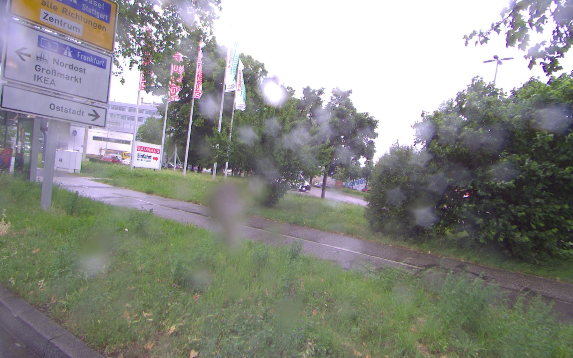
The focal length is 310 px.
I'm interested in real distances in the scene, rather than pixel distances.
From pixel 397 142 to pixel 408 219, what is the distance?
8.70 ft

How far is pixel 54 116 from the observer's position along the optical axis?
6908 mm

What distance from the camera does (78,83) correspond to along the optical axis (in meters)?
7.21

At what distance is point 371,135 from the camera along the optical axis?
63.0ft

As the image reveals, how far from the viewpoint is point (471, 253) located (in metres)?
7.95

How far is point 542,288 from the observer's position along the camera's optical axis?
6.00 meters

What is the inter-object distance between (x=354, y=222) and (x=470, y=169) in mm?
4366

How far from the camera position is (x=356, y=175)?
6409 cm

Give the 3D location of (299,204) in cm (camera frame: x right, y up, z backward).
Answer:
(64, -120, -1539)

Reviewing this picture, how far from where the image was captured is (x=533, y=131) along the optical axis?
7.86 metres

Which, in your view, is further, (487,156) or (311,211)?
(311,211)

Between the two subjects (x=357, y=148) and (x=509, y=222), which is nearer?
(x=509, y=222)

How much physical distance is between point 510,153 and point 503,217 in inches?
75.0

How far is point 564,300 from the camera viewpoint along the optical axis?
17.8 feet

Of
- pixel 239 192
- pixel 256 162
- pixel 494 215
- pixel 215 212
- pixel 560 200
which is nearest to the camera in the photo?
pixel 560 200

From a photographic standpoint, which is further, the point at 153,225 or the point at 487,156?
the point at 487,156

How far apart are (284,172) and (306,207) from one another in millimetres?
2338

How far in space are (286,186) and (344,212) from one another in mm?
2752

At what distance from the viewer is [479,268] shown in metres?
7.19

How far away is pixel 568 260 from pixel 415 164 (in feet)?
14.2

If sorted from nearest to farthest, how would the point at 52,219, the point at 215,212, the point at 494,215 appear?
the point at 52,219, the point at 494,215, the point at 215,212

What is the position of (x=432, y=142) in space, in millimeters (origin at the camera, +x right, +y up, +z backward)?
(4497, 1090, -9638)

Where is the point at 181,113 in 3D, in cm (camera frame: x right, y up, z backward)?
(-1554, 942, -4744)
